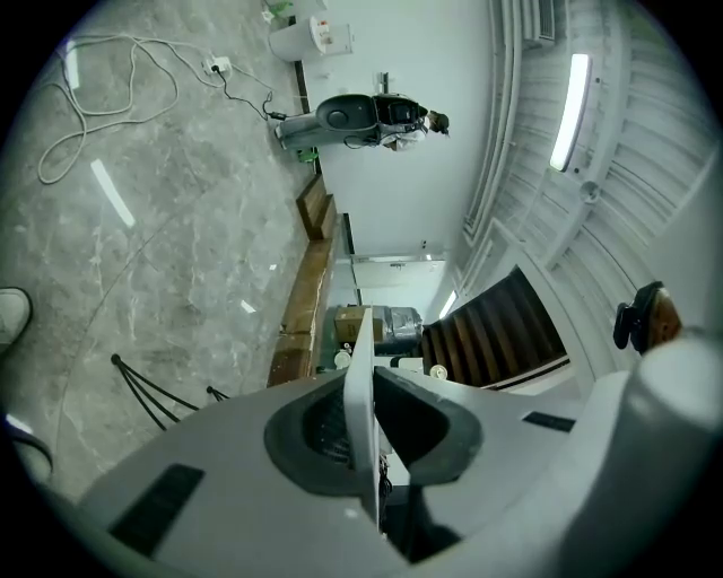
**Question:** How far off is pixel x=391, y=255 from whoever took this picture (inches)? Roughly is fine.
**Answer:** 135 inches

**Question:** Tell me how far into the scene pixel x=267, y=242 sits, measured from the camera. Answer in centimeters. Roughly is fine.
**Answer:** 110 centimeters

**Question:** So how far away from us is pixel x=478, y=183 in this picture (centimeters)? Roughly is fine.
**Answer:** 223 centimeters

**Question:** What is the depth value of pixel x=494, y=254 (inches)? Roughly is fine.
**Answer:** 90 inches

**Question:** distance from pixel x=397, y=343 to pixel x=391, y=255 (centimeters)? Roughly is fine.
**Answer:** 186 centimeters

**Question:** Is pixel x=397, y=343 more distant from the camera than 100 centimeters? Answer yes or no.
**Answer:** Yes

